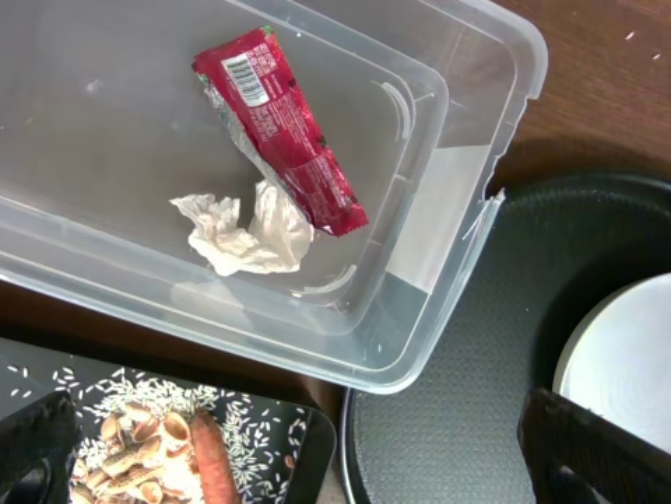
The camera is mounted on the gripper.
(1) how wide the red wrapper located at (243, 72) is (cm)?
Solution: 4.4 centimeters
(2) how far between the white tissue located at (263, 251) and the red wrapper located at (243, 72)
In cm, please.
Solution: 10.7 centimeters
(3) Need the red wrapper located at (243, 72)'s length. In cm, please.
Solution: 12.8 centimeters
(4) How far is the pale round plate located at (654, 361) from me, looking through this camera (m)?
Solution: 0.354 meters
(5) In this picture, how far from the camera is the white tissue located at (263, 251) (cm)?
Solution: 27.2 centimeters
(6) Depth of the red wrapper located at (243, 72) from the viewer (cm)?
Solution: 27.0 centimeters
